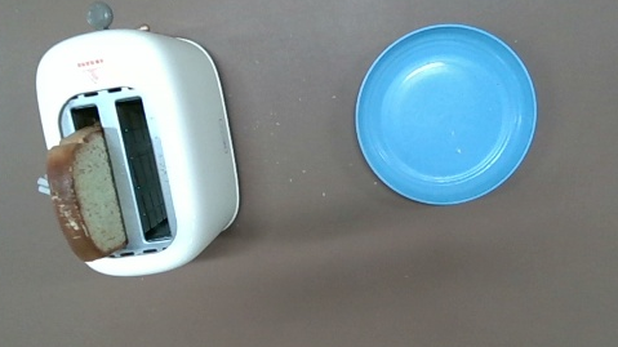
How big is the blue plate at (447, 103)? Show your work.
Physical span ≈ 19.8 cm
Edges: (356, 114), (536, 114)
Apparent span = 536 - 356 = 180 px
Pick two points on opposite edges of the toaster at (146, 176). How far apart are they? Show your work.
Physical span ≈ 21.6 cm
Edges: (114, 29), (167, 268)
Apparent span = √((167 - 114)² + (268 - 29)²) = 245 px
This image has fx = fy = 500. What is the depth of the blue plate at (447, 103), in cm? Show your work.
Depth = focal length × physical span / apparent span = 500 × 19.8 / 180 = 55.0 cm
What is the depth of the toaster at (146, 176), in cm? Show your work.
Depth = focal length × physical span / apparent span = 500 × 21.6 / 245 = 44.1 cm
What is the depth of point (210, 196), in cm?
48.4
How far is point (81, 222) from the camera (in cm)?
38.7
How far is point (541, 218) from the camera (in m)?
0.591
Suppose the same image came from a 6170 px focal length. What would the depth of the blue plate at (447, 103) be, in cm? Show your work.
Depth = focal length × physical span / apparent span = 6170 × 19.8 / 180 = 678.7 cm
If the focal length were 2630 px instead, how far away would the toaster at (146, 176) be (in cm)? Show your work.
Depth = focal length × physical span / apparent span = 2630 × 21.6 / 245 = 231.9 cm
